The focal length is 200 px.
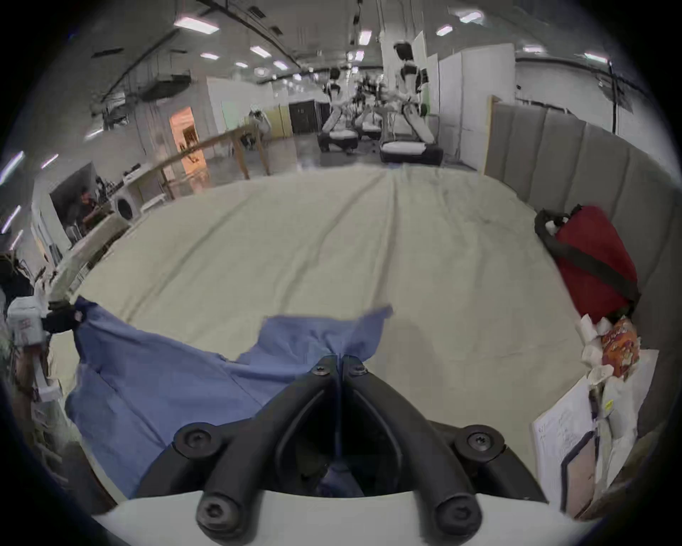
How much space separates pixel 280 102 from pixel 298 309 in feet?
27.563

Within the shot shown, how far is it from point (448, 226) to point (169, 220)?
1.020 m

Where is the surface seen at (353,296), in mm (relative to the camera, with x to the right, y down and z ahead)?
(17, 33, 282)

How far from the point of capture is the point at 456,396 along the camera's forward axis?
0.169 meters

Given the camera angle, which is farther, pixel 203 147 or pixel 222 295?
pixel 203 147

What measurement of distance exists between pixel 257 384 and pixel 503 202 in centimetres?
72.8

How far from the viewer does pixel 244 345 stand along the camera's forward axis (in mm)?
236

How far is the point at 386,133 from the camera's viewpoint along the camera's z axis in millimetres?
3647

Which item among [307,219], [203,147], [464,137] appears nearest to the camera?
[307,219]

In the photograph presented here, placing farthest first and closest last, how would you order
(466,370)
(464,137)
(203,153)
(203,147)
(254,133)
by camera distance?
1. (203,153)
2. (464,137)
3. (254,133)
4. (203,147)
5. (466,370)

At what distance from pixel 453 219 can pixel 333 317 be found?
1.175 ft

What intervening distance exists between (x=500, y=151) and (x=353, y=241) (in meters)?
0.747

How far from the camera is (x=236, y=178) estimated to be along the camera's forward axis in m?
3.221

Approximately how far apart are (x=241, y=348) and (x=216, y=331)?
0.056 metres

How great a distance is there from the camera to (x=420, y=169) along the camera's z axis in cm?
71.9

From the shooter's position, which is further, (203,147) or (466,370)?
(203,147)

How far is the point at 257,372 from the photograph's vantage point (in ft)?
0.577

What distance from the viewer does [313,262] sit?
1.122 feet

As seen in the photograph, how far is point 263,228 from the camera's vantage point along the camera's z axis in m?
0.448

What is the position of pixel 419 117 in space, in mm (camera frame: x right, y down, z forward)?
(836, -1673, 1631)

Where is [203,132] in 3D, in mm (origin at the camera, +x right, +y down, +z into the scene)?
(-4564, -4646, 4545)

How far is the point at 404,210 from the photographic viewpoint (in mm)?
449

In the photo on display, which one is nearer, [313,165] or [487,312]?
[487,312]
